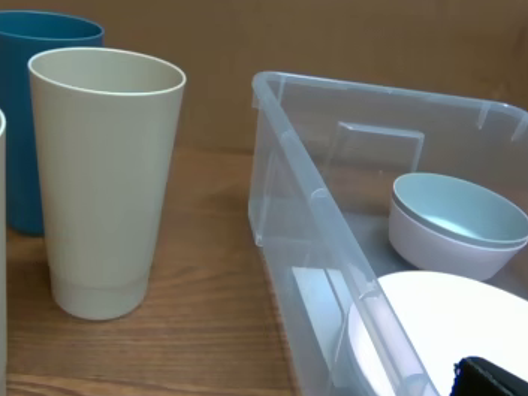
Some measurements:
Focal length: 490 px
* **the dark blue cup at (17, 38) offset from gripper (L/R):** Left 13 centimeters.
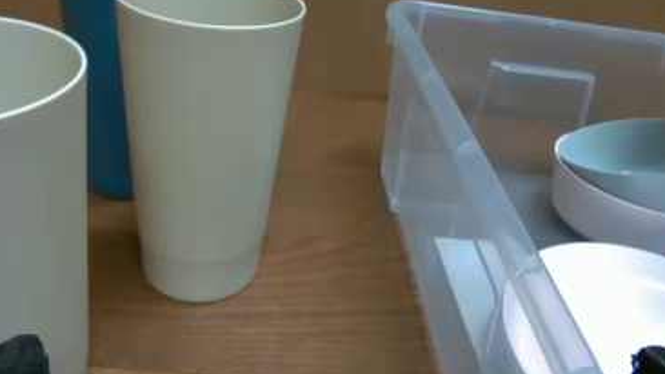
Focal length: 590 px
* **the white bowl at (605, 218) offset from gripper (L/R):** Right 18 centimeters.
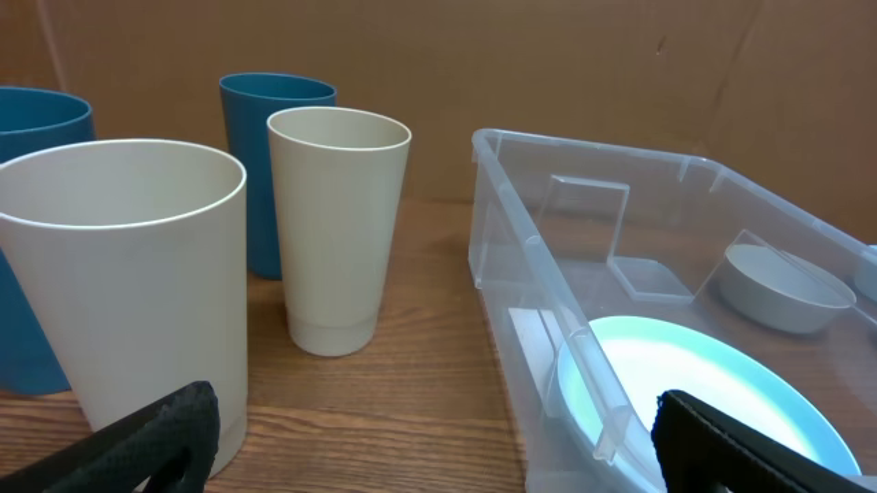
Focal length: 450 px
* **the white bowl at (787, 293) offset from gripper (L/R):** Right 30 centimeters.
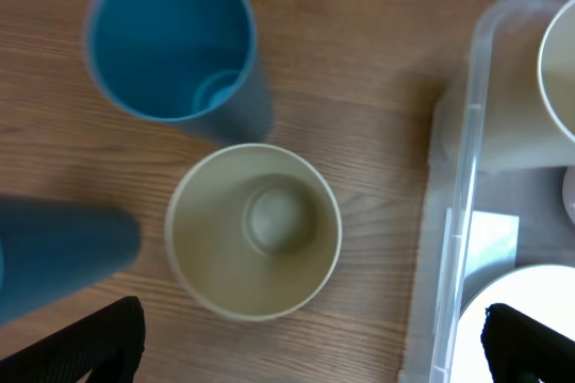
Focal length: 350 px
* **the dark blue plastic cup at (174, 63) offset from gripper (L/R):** Left 11 centimeters.
